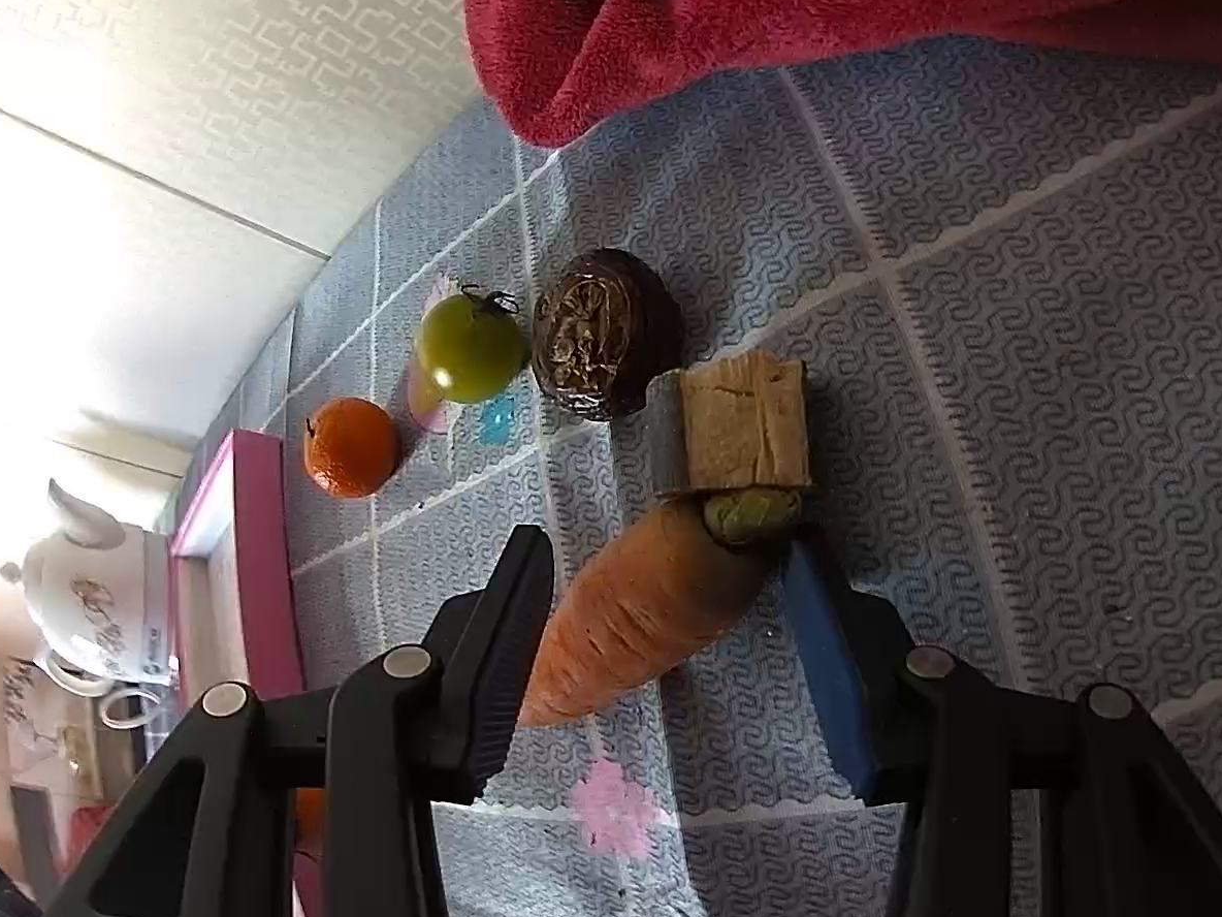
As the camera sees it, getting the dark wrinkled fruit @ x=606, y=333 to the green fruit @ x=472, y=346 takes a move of 4 cm left, 0 cm down and 3 cm forward.
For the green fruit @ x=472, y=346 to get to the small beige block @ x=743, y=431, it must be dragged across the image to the right.
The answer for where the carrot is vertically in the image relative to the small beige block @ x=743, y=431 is down.
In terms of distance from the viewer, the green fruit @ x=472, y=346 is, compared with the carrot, farther.
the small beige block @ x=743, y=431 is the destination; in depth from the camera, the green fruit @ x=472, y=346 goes closer
